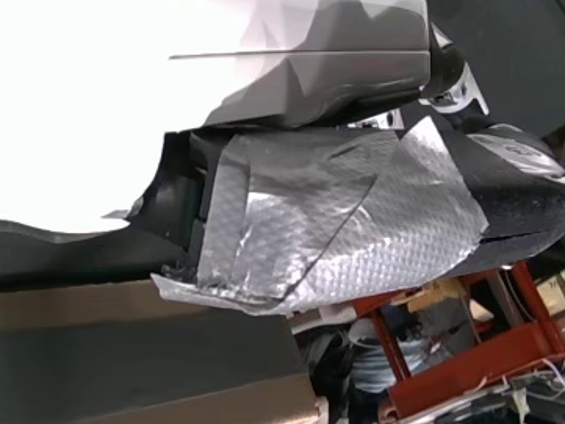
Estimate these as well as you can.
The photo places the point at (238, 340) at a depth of thirty-one centimetres.
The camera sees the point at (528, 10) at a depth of twenty-three centimetres.
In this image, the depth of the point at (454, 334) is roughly one hundred seventy-one centimetres.
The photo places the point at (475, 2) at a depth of twenty-one centimetres.
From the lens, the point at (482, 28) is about twenty-three centimetres away.
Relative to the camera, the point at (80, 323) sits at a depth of twenty-seven centimetres.
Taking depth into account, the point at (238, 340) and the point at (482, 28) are eighteen centimetres apart.
